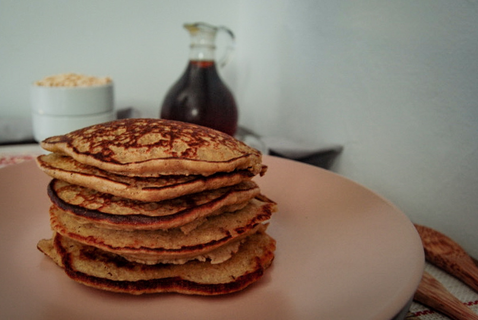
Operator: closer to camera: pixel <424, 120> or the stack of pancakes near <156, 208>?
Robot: stack of pancakes near <156, 208>
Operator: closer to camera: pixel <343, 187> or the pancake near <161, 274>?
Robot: pancake near <161, 274>
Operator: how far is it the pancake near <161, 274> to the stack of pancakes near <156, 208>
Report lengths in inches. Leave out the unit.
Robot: 1.2
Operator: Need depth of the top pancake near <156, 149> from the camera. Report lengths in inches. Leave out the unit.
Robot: 10.7
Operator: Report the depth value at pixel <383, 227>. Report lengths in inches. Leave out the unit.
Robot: 11.8
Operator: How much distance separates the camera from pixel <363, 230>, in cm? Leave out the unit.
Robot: 30.3
